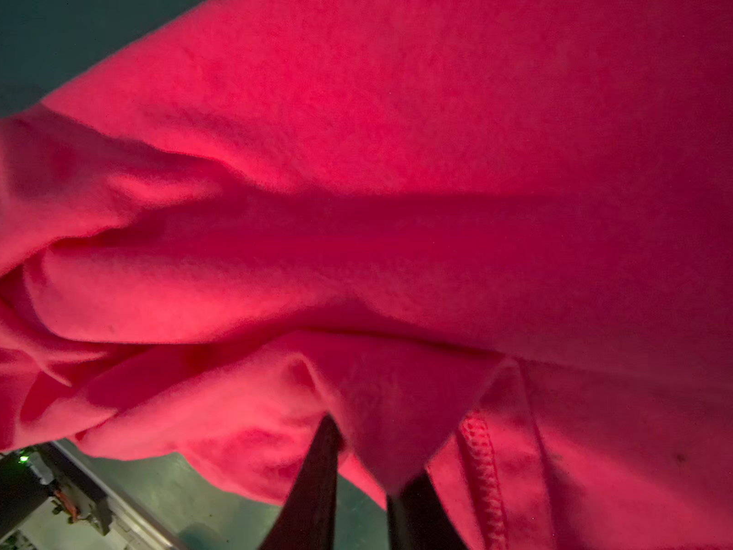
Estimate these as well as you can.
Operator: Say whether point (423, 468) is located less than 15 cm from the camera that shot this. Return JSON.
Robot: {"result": true}
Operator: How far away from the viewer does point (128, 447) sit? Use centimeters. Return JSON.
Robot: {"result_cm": 11.8}
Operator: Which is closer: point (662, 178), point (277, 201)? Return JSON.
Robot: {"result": "point (662, 178)"}
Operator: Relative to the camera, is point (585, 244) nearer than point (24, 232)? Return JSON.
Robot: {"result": true}
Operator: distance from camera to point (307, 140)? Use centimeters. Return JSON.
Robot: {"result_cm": 7.8}
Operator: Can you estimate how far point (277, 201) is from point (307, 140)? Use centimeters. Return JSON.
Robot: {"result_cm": 1.8}
